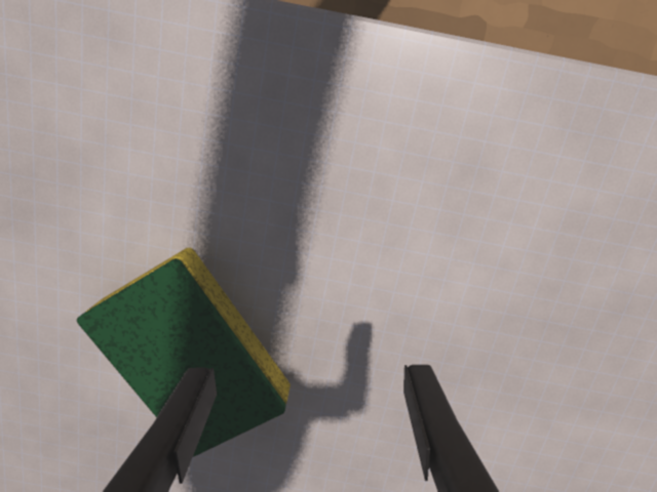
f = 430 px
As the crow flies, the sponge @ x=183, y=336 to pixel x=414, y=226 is 13.7 cm.
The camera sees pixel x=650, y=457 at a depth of 27.2 cm.
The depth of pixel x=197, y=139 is 22.4 cm.
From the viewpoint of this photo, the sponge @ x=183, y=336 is 23.1 cm away.
